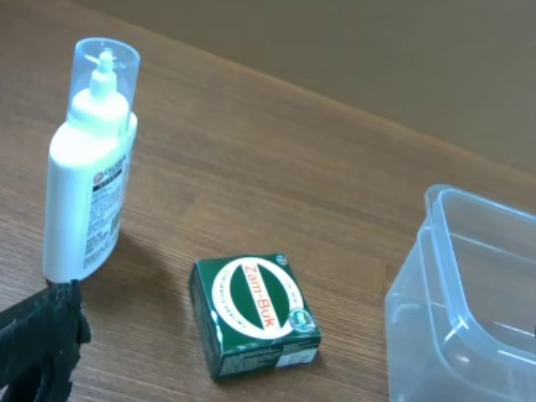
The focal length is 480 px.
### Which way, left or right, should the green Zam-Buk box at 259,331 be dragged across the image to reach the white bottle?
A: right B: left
B

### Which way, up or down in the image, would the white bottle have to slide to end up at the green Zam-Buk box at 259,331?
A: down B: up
A

